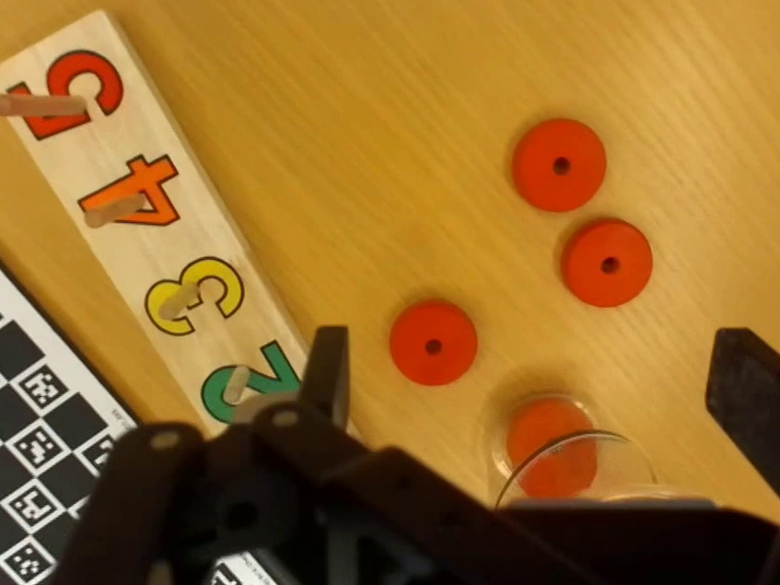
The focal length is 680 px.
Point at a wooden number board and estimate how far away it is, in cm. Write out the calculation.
Position in the image: (180, 226)
Opposite edges: (40, 42), (266, 393)
Size in the image = √((266 − 40)² + (393 − 42)²) = 417 px
Physical size ≈ 16.1 cm
Depth = focal length × physical size / size in the image = 680 × 16.1 / 417 = 26.3 cm
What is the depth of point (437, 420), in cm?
30.1
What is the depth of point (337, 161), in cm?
27.2
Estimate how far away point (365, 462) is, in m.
0.10
